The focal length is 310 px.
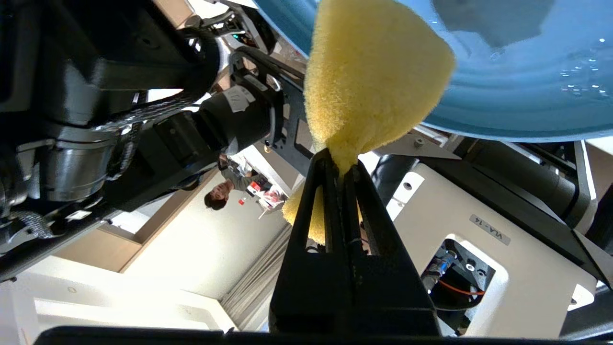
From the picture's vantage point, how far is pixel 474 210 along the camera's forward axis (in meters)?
0.30

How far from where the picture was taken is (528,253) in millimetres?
282

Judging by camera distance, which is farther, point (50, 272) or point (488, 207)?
point (50, 272)

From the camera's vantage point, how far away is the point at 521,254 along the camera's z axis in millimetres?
281

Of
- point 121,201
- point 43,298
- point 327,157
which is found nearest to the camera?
point 327,157

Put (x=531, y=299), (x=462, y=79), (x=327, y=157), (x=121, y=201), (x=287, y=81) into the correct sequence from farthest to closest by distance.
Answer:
(x=287, y=81) → (x=121, y=201) → (x=531, y=299) → (x=462, y=79) → (x=327, y=157)

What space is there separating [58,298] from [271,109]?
125.26 inches

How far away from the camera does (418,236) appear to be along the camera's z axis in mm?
286

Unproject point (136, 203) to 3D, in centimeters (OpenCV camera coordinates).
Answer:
(-18.4, 3.4, 32.7)

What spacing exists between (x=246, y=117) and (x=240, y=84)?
2.17 inches

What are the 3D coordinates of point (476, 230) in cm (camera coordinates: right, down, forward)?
(16.1, 5.6, 29.2)

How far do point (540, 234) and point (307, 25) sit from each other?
287 mm

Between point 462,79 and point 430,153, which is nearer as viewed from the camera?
point 462,79

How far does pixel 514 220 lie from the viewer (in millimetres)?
302

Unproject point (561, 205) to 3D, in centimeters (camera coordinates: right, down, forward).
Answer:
(28.9, 3.9, 34.7)

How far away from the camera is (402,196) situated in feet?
1.14

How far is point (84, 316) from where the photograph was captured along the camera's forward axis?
262.7 centimetres

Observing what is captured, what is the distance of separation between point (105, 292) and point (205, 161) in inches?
133.08

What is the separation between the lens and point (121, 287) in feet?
10.22

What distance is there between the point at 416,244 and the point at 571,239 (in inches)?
6.22

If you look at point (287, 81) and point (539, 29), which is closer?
point (539, 29)

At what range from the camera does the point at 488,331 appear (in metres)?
0.24
